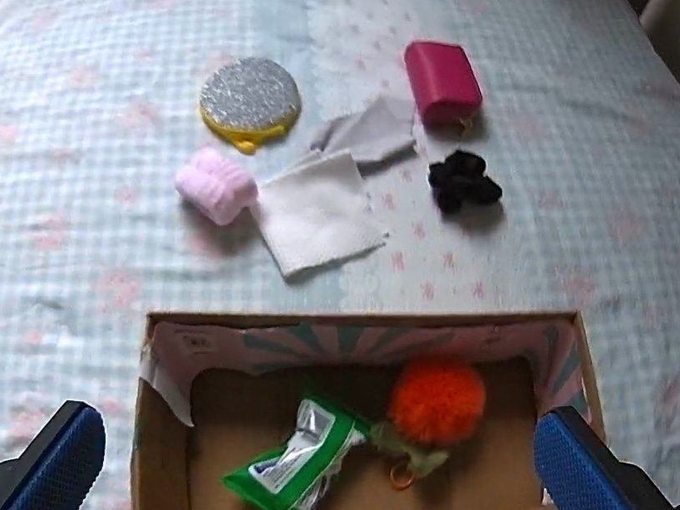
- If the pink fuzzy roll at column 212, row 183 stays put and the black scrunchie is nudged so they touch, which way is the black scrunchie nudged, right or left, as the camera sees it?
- Left.
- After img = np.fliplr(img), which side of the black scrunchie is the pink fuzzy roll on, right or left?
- Right.
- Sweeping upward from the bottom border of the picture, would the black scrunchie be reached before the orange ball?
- No.
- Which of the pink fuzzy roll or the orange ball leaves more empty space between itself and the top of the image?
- The orange ball.
